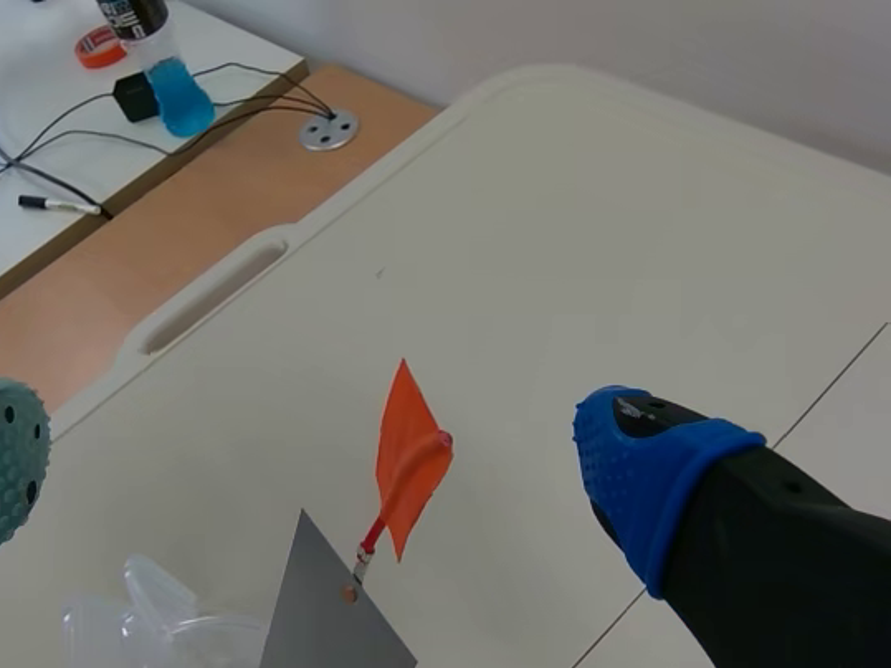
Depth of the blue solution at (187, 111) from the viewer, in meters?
Its depth is about 0.849 m.
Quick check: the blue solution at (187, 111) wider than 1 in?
yep
